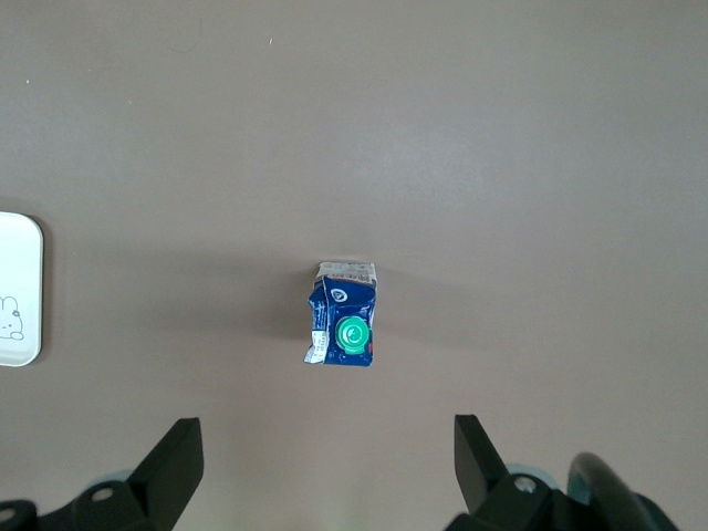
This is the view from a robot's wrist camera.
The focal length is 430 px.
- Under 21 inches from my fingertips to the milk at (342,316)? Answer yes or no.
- yes
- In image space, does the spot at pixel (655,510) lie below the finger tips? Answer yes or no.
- yes
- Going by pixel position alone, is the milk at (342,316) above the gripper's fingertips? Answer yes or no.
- yes
